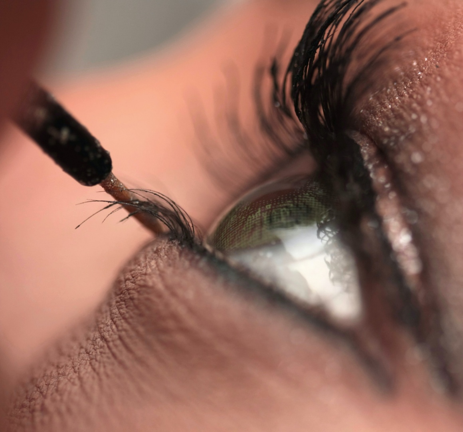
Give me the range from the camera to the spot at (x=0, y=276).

approx. 8.8 cm

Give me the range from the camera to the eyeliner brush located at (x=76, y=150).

approx. 5.9 cm

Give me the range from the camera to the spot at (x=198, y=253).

approx. 6.2 cm

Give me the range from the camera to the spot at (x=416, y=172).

approx. 5.7 cm

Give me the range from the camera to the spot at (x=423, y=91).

approx. 6.0 cm

